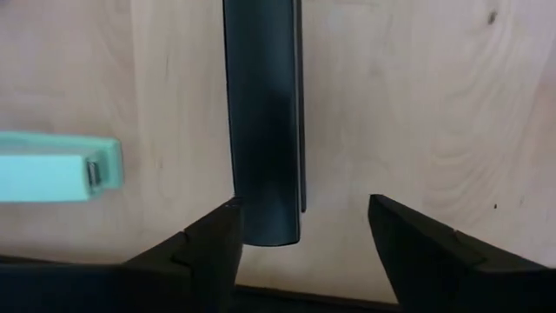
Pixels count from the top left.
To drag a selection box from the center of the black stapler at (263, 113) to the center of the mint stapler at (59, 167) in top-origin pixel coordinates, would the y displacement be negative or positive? positive
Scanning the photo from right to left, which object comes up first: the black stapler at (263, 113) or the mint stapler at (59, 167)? the black stapler
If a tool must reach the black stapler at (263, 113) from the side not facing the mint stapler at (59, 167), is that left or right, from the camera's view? right
